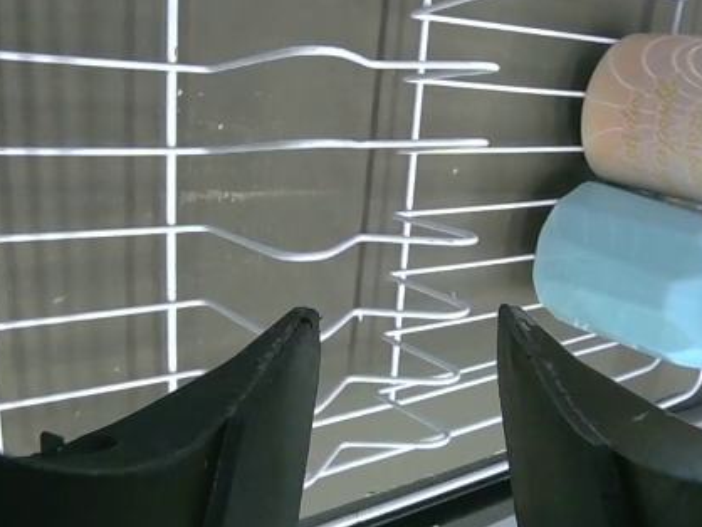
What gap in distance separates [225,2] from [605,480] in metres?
0.237

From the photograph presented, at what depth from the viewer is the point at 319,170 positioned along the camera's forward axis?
0.298 metres

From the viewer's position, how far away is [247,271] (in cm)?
29.6

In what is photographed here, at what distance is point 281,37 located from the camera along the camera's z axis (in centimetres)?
26.9

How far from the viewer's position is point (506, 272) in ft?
1.248

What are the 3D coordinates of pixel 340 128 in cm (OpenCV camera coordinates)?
(-0.5, -6.1, 29.6)

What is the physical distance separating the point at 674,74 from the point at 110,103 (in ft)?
0.828

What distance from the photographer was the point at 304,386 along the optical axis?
5.23 inches

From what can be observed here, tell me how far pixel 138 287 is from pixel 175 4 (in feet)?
0.367

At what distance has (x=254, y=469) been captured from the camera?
94mm

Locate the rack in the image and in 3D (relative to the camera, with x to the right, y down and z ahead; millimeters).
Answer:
(177, 155), at (-68, -43, 264)

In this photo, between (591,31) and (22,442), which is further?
(591,31)

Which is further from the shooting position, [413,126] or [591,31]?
[591,31]

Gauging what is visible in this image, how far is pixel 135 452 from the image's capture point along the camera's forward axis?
74 millimetres

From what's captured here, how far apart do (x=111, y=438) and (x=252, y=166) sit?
0.211 metres

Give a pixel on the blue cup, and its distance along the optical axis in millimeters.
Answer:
(662, 274), 295 millimeters

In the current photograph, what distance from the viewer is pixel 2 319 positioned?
25.2 centimetres

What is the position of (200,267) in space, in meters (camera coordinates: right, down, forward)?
(-0.063, 0.001, 0.284)

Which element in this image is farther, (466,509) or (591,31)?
(466,509)
